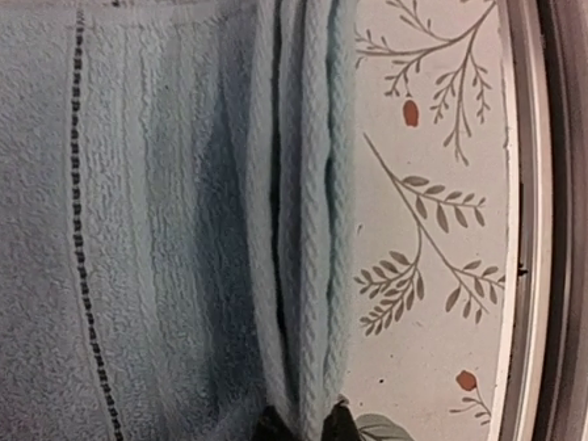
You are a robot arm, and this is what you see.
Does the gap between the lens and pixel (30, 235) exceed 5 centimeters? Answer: yes
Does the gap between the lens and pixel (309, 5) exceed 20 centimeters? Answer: no
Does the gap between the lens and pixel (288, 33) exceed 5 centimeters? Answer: yes
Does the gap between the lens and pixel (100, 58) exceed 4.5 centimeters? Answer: yes
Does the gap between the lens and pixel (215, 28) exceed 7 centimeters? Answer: yes
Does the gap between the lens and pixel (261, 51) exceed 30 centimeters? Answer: no
